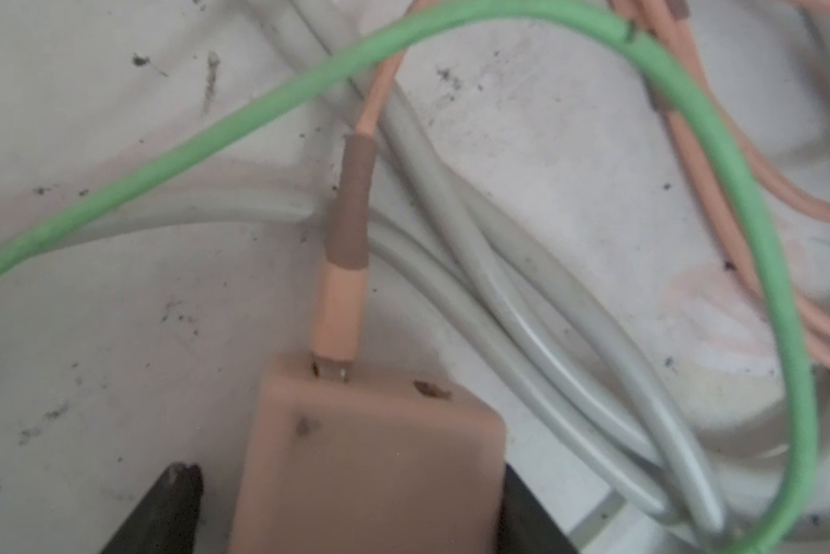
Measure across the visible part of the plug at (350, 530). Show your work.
True span ≈ 3.9 cm
Edges: (234, 513), (494, 552)
Span in pixels = sqrt((494 - 234)^2 + (552 - 513)^2) = 263 px
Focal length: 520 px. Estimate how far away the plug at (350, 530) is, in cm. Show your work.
Distance = focal length * true span / span in pixels = 520 * 3.9 / 263 = 7.7 cm
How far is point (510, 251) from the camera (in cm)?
10.1
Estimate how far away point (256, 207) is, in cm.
9.8
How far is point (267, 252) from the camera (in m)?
0.103
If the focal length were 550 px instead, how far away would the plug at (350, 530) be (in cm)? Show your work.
Distance = focal length * true span / span in pixels = 550 * 3.9 / 263 = 8.2 cm
